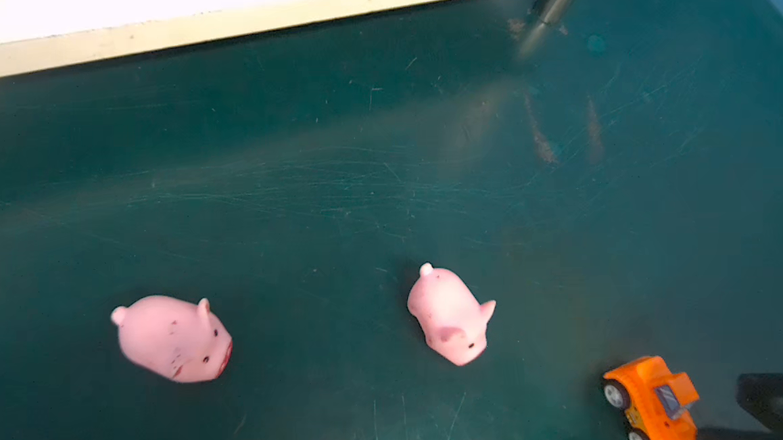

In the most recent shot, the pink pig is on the left.
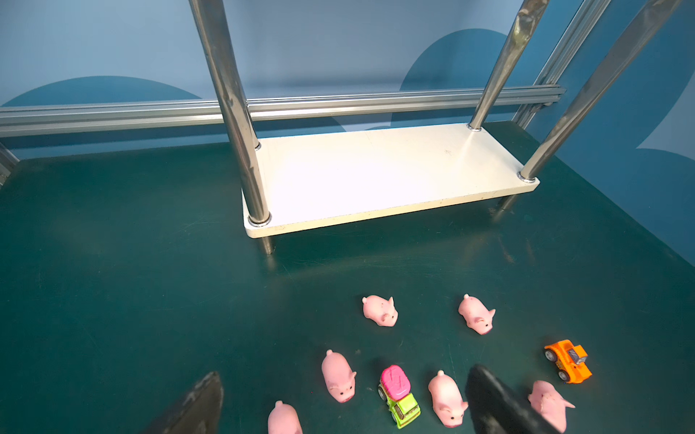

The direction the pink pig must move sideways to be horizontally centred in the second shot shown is left.
